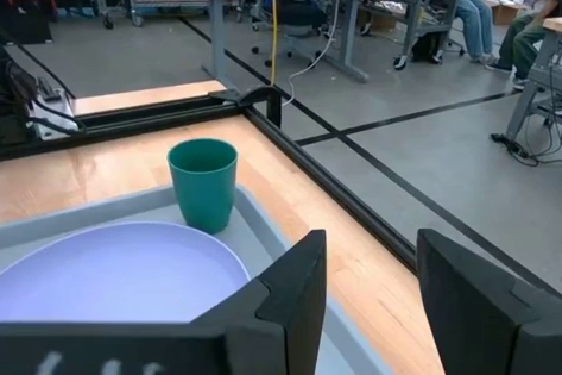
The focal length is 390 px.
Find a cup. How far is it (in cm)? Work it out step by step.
Pixel: (203, 157)
Edges: (174, 185), (234, 185)
Apparent size = 234 - 174 = 60 px
Real size ≈ 6.8 cm
Depth = focal length · real size / apparent size = 390 · 6.8 / 60 = 44.2 cm
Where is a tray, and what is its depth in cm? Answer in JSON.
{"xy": [351, 368], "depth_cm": 36.0}
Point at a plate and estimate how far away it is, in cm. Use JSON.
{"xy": [130, 272], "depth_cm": 41.5}
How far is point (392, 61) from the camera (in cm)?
388.1
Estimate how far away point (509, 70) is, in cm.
400.3
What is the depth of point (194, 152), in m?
0.474
